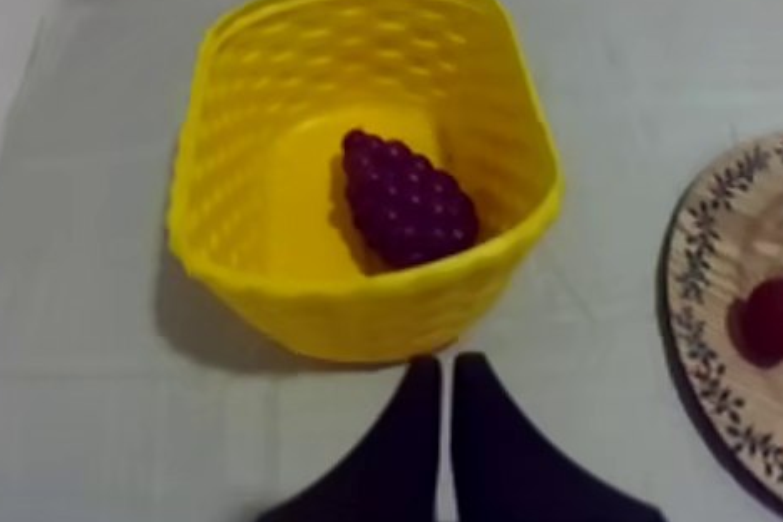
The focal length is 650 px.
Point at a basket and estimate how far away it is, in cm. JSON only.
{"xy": [382, 56], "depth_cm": 45.2}
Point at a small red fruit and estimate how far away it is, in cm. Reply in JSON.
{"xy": [780, 317], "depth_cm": 33.5}
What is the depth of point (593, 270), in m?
0.406
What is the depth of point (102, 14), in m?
0.579
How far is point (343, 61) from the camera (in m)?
0.451
